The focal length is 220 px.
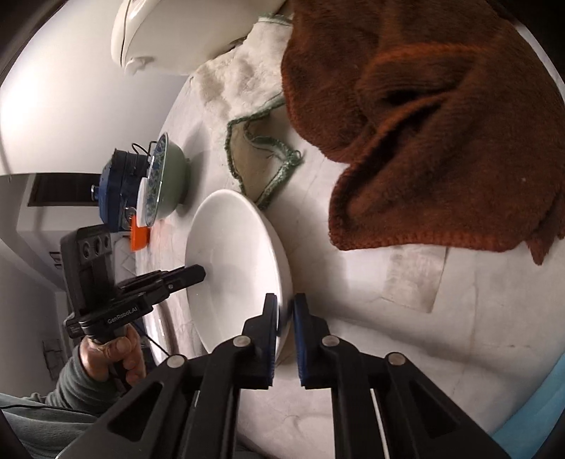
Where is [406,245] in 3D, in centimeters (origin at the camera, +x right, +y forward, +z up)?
(5.7, 9.0, 0.0)

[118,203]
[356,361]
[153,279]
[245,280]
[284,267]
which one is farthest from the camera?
[118,203]

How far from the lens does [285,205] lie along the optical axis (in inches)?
5.82

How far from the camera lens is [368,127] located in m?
0.079

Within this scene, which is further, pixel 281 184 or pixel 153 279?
pixel 153 279

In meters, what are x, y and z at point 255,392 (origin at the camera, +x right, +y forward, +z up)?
(-0.029, 0.179, -0.147)

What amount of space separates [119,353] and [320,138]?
25.3cm

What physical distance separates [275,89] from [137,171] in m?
0.637

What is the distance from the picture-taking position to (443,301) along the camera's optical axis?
0.250 feet

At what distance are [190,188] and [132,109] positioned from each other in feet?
3.254

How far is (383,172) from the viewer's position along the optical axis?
0.069m

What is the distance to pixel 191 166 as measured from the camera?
291 mm

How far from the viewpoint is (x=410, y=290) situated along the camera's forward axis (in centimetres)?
8.8

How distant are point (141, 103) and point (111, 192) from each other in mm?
610

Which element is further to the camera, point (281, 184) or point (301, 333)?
point (281, 184)

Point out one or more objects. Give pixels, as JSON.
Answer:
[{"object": "white appliance", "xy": [184, 31]}]

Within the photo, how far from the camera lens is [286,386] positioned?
148 millimetres

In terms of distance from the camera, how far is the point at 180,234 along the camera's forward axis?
0.316 meters
